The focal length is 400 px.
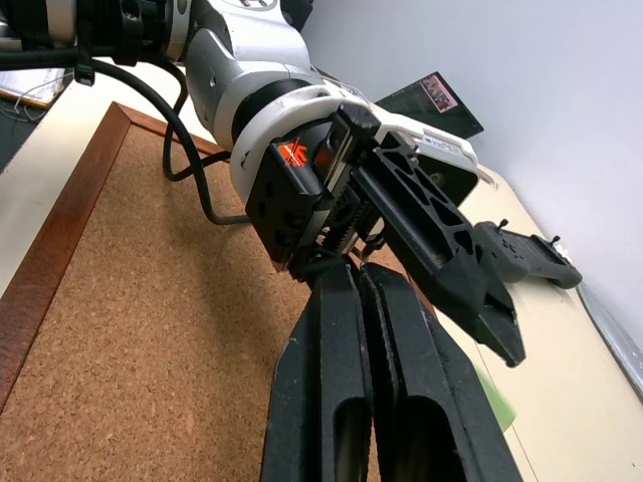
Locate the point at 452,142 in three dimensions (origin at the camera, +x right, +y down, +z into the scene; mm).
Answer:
(66, -48, 191)

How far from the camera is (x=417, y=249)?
11.1 centimetres

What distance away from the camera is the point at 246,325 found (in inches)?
9.00

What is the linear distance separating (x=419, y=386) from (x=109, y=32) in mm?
210

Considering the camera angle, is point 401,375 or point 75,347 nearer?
point 401,375

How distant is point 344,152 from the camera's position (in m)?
0.133

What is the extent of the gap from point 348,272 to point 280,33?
0.151 metres

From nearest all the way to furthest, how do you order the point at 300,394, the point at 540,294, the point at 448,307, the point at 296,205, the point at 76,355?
the point at 300,394 < the point at 448,307 < the point at 296,205 < the point at 76,355 < the point at 540,294

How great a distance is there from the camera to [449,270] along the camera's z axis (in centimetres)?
10.5

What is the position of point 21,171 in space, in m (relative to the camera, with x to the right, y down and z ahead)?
(-0.177, -0.042, 0.234)

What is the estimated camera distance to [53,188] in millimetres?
235

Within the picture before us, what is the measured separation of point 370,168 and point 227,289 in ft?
0.455

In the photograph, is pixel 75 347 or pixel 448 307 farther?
pixel 75 347

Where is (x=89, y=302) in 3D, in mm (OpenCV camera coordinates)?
(-109, 30, 188)

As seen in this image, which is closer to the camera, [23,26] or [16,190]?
[23,26]

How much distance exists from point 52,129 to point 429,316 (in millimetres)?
296

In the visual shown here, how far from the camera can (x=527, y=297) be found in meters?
0.518

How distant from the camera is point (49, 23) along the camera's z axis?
17.4cm

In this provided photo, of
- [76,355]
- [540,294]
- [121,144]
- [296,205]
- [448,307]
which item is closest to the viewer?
[448,307]

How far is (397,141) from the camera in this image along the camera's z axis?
0.141m

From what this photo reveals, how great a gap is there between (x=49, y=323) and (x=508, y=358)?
0.598 ft

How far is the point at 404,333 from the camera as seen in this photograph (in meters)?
0.068

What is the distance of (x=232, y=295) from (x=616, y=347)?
57.4 centimetres
